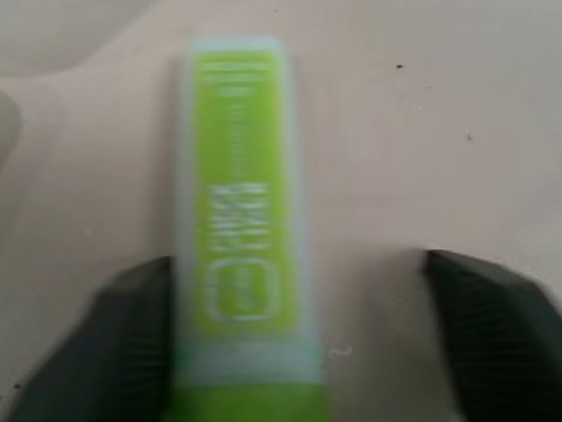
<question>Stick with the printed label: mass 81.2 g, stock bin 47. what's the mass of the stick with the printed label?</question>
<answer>The stick with the printed label has a mass of 81.2 g.</answer>
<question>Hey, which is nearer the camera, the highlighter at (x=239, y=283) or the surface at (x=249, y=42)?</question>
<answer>The highlighter at (x=239, y=283)</answer>
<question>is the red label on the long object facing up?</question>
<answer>Label faces up, but it's green, not red.</answer>
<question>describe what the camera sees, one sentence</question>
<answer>A blurry close-up of a long, pale translucent object with a bright green label and a green end, lying on a light surface with dark gripper fingers on either side.</answer>
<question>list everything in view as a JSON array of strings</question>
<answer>["long object with green label", "light surface", "left dark gripper finger", "right dark gripper finger", "small dark specks"]</answer>
